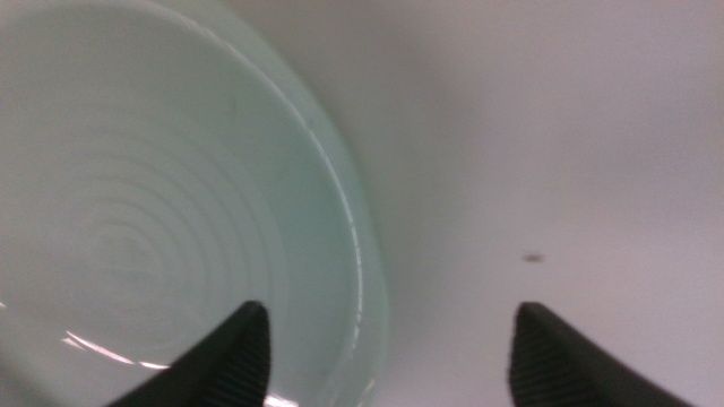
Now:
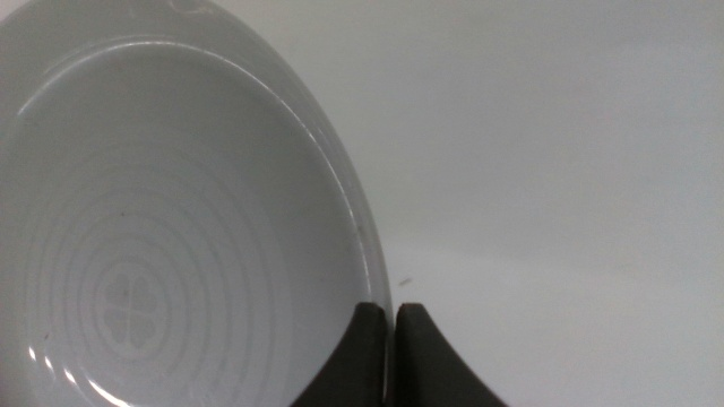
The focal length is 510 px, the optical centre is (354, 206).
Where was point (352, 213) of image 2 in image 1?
[394, 108]
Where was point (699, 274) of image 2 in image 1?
out of view
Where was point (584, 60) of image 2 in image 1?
out of view
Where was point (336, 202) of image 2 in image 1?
[364, 89]
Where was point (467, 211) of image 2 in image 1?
[627, 114]
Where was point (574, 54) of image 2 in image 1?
out of view
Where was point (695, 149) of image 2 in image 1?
out of view
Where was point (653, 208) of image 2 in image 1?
out of view
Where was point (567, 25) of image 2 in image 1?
out of view
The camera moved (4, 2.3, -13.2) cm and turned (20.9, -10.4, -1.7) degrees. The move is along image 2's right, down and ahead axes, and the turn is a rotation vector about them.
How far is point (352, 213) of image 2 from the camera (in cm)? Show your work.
In image 1: (394, 108)
Lens distortion: small
Corrected for the turn = (394, 108) rotated by (-20.9, 10.4, 1.7) degrees = (491, 299)
Disparity in x = 491 - 352 = 139 px
Pixels from centre = 491 - 354 = 137 px
Depth = (focal length * move right - pixels from centre * move ahead) / disparity = (510 * 4 - 137 * (-13.2)) / 139 = (2040 - (-1808.4)) / 139 = 3848.4 / 139 = 27.7 cm
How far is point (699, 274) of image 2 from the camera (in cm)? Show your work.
In image 1: out of view, so can't triangulate
Estimated depth: about 21.2 cm
